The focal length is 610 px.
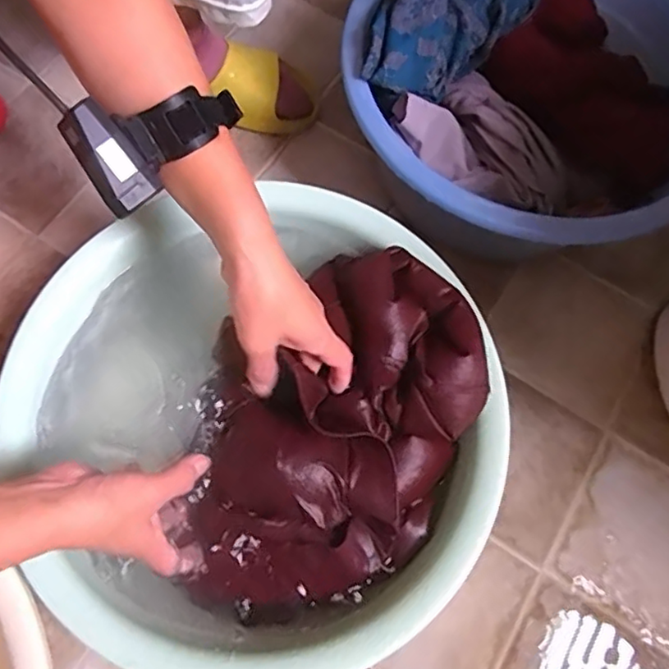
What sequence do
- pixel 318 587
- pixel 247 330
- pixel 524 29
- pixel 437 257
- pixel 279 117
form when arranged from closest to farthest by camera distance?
pixel 247 330 → pixel 318 587 → pixel 437 257 → pixel 524 29 → pixel 279 117

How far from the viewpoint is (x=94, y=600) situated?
42.8cm

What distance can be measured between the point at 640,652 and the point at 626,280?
1.182ft

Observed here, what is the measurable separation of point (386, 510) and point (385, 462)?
35 mm

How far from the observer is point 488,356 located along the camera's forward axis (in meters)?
0.49

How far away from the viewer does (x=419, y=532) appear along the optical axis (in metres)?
0.48

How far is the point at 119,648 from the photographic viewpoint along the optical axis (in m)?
0.41

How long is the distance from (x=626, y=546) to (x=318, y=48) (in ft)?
2.12

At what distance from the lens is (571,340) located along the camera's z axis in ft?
2.13

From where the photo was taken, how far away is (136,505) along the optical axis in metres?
0.39

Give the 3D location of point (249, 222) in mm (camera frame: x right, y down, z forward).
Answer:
(-56, -75, 397)

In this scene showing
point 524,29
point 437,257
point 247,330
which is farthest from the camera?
point 524,29

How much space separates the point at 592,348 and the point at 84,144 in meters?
0.53

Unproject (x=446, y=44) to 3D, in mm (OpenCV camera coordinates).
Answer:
(101, -266, 547)

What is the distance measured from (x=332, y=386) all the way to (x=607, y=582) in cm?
31.7

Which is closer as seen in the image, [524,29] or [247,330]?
[247,330]

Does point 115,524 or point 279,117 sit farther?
point 279,117

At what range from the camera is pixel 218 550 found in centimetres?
46.5

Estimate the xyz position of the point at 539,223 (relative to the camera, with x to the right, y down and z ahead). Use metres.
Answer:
(0.168, -0.093, 0.507)

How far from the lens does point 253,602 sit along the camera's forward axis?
0.46m

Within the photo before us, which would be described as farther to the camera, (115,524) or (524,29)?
(524,29)

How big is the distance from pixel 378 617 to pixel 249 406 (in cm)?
17.9

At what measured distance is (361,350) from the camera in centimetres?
49.2
